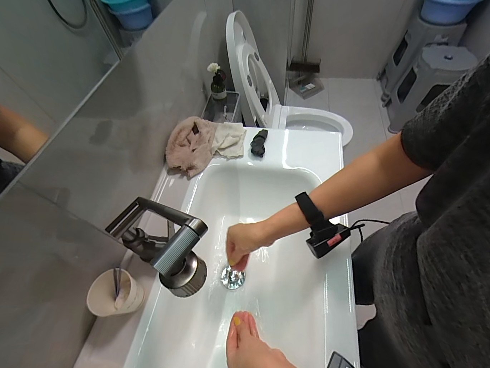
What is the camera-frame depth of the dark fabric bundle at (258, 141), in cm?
62.7
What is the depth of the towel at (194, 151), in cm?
62.7
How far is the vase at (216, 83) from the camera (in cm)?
82.0
